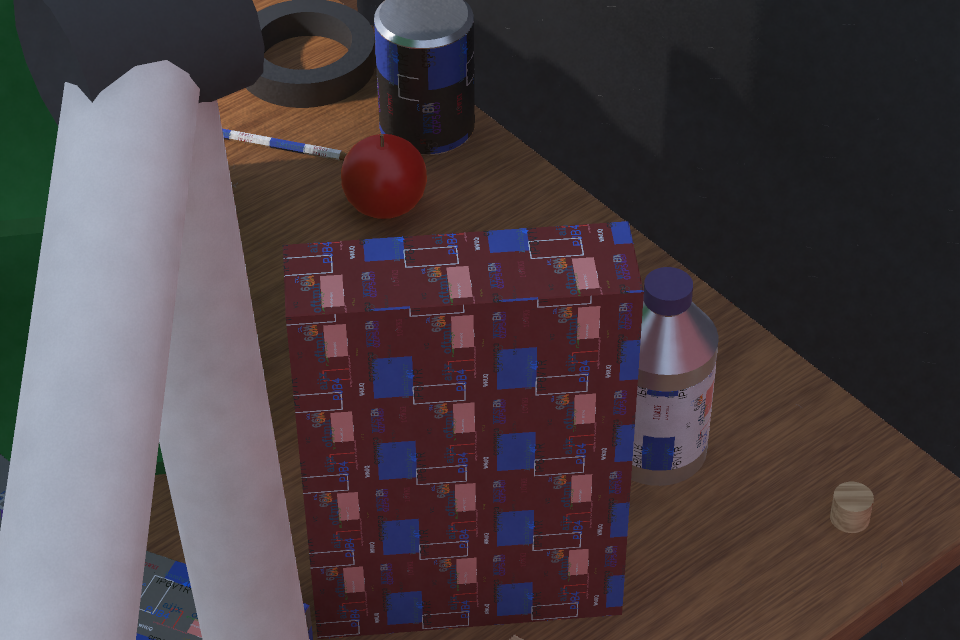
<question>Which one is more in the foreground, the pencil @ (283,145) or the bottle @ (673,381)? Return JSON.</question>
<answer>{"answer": "bottle"}</answer>
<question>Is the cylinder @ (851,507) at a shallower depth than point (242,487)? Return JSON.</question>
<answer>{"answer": false}</answer>
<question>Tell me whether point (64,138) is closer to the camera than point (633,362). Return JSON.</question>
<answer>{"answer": true}</answer>
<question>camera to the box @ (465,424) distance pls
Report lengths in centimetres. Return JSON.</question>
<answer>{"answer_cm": 116}</answer>
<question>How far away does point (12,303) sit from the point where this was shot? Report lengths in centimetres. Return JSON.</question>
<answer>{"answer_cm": 148}</answer>
